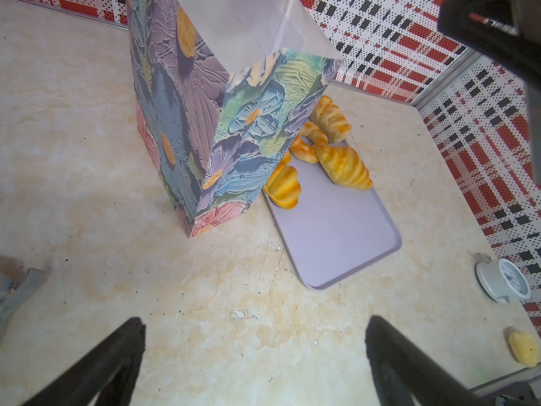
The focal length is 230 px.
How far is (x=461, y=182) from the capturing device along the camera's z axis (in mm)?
758

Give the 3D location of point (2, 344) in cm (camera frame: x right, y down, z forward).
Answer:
(-28.1, 13.8, 22.1)

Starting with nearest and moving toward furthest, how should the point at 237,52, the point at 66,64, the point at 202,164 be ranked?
the point at 237,52, the point at 202,164, the point at 66,64

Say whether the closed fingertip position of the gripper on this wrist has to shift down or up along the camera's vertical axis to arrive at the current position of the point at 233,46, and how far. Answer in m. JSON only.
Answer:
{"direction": "up", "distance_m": 0.138}

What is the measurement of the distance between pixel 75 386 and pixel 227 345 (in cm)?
27.7

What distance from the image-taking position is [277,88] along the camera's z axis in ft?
0.57

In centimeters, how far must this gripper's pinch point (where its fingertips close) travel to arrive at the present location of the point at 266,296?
27.0

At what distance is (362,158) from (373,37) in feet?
1.11

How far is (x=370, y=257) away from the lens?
45.7 cm

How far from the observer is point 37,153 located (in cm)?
30.4

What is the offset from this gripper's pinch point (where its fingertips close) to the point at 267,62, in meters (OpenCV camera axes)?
(0.005, -0.134, 0.051)

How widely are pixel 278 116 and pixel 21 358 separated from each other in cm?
34.9

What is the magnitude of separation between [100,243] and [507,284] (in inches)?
30.00

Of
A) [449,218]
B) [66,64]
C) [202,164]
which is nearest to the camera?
[202,164]

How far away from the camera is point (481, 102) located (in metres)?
0.72

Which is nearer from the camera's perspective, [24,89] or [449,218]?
[24,89]

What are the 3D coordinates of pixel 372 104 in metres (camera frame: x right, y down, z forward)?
(0.313, -0.284, 0.726)

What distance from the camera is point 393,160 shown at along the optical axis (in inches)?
24.94

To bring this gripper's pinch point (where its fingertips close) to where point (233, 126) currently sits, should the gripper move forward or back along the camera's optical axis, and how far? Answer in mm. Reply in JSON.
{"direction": "forward", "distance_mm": 78}

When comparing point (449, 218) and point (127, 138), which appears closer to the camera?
point (127, 138)

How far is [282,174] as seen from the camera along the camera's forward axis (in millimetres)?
394

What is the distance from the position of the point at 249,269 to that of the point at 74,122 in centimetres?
35.6

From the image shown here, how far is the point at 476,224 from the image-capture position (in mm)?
654

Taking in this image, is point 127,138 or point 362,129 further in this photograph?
point 362,129

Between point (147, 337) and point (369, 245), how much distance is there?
0.41 metres

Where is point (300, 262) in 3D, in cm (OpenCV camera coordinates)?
(5.0, 9.4, 39.5)

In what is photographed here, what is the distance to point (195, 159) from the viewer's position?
8.15 inches
